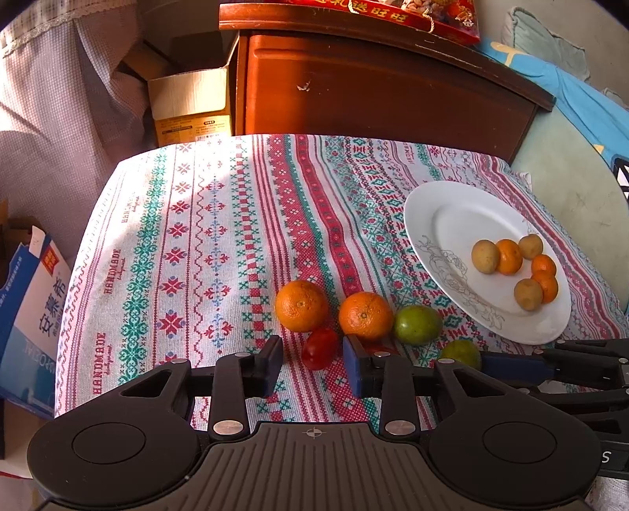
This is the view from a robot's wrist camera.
point (305, 197) to the wooden cabinet at (377, 90) straight line ... 17.2 centimetres
point (315, 195) to the red tomato at (319, 348) straight line ... 15.5 centimetres
point (480, 271) to the patterned tablecloth at (205, 244) straight line ... 23.3 centimetres
point (304, 46) to point (349, 129) straight line ... 12.2 centimetres
point (321, 21) to point (541, 168) straight line ... 40.8 centimetres
viewer distance to point (305, 197) ... 26.3 centimetres
lens-to-wooden cabinet at (377, 90) distance ... 29.6 centimetres
